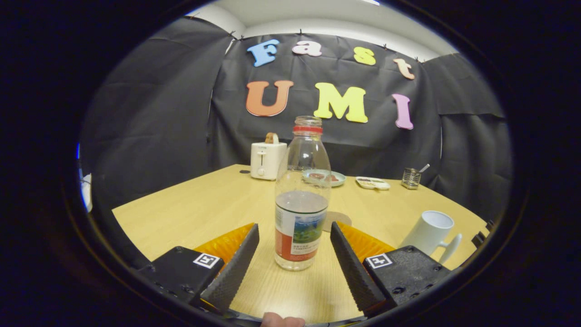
### How far off is the small dish at pixel 370,183 from the round coaster at pixel 333,216?
36.3 cm

### need width of the bottle at pixel 303,176
5.3 cm

